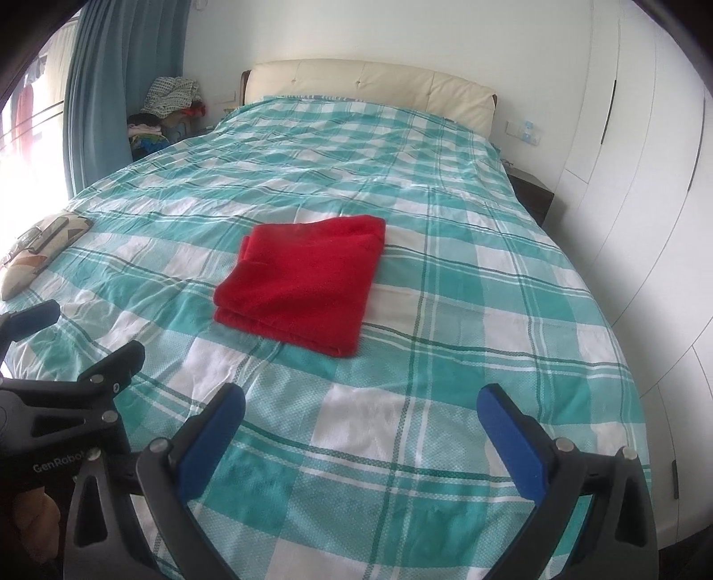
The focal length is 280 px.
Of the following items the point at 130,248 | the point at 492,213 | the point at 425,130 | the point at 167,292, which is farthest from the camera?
the point at 425,130

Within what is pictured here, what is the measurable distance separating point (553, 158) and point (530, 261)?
5.566 feet

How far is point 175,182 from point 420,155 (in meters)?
0.964

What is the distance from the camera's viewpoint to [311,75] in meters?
1.258

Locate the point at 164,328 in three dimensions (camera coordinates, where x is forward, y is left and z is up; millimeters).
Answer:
(300, 261, -30)

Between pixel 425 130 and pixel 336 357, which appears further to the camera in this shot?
pixel 425 130

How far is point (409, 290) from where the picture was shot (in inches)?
15.32

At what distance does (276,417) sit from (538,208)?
1.757 meters

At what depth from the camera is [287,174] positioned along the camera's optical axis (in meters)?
0.694

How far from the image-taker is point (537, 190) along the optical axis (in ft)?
4.165

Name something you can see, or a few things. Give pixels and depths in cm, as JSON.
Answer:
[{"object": "headboard", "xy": [370, 87], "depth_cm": 125.0}]

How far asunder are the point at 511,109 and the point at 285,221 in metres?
1.780

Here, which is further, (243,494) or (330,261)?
(330,261)

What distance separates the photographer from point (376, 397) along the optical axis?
26.9 centimetres

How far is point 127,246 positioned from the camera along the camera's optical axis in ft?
1.346

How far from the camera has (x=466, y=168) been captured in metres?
0.985

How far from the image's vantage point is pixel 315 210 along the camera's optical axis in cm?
53.2

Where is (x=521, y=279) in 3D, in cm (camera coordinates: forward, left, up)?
(42.2, -28.4, 4.6)
